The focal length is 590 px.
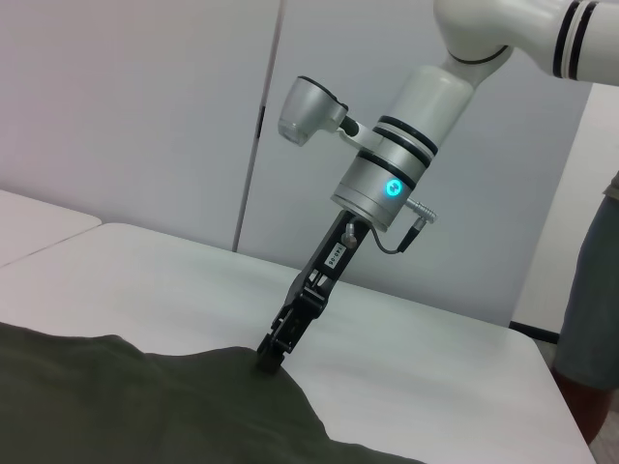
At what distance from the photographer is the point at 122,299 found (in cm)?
59.2

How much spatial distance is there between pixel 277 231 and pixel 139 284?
221 millimetres

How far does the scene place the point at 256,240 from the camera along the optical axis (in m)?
0.802

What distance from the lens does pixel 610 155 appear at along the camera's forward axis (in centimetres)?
197.2

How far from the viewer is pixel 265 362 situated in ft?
1.636

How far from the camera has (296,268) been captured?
2.631 ft

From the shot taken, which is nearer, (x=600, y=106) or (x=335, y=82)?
(x=335, y=82)

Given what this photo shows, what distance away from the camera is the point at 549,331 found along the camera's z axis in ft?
7.100

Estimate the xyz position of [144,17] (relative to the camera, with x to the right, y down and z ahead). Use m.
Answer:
(-0.200, -0.276, 0.752)

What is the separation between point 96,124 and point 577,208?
173.4 centimetres

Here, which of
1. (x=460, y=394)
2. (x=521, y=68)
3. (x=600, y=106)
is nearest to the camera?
(x=460, y=394)

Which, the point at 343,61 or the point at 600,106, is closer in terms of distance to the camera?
the point at 343,61

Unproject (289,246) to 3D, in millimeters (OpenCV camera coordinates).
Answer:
(-18, 16, 796)

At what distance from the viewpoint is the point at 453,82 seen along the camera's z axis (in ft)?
1.499

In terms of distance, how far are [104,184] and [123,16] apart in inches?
8.73

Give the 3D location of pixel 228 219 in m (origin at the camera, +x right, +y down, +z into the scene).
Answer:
(-0.101, -0.021, 0.801)

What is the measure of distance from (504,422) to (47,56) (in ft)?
2.311

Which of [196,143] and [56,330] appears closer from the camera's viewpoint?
[56,330]

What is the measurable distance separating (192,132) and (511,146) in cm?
40.3

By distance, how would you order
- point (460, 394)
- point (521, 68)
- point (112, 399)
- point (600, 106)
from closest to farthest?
point (112, 399) < point (460, 394) < point (521, 68) < point (600, 106)

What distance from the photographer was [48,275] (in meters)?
0.607

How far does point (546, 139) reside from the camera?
2.345ft

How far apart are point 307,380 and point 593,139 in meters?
1.798
